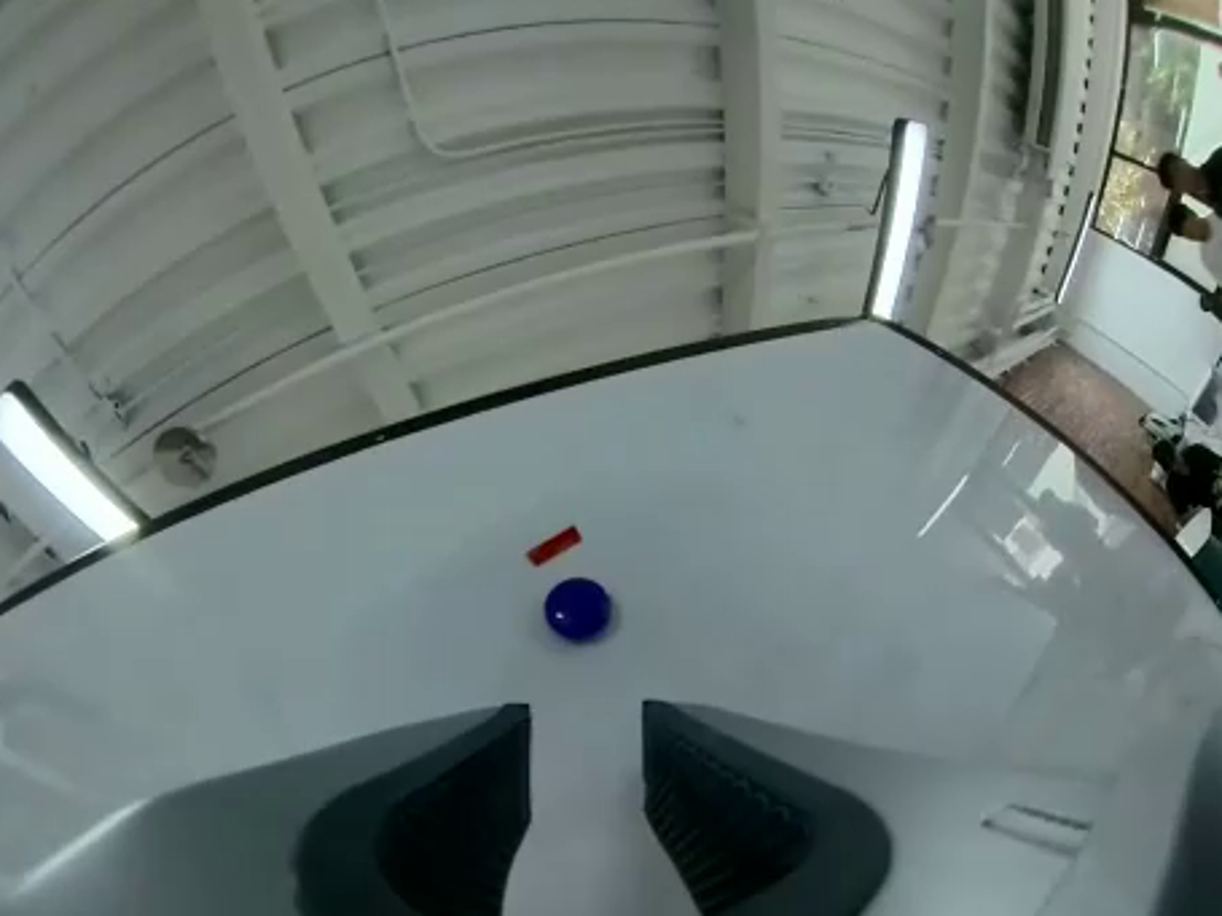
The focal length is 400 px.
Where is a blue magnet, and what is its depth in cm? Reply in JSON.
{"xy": [578, 611], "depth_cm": 17.1}
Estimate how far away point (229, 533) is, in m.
0.23
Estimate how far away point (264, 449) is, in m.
1.33
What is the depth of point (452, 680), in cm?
16.0
